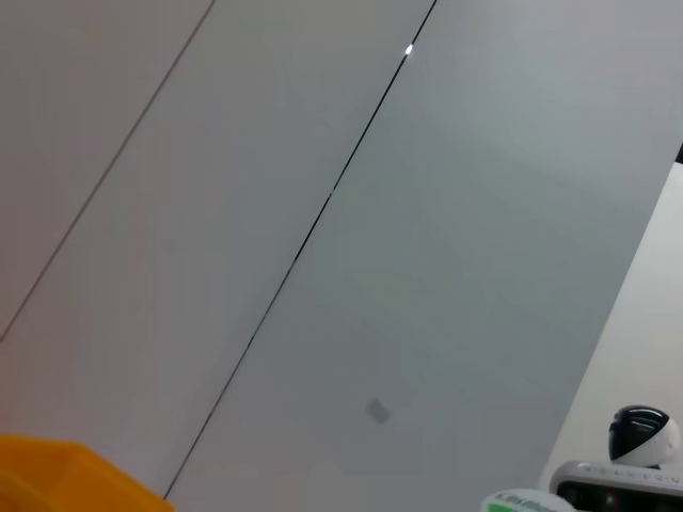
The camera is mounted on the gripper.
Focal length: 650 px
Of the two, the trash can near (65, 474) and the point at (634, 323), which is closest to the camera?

the trash can near (65, 474)

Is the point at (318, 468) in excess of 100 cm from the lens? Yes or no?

no

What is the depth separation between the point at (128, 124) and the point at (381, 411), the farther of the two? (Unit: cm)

roughly 28.4 cm

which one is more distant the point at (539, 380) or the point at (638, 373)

the point at (638, 373)

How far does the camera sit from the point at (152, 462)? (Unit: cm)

roughly 77.8 cm

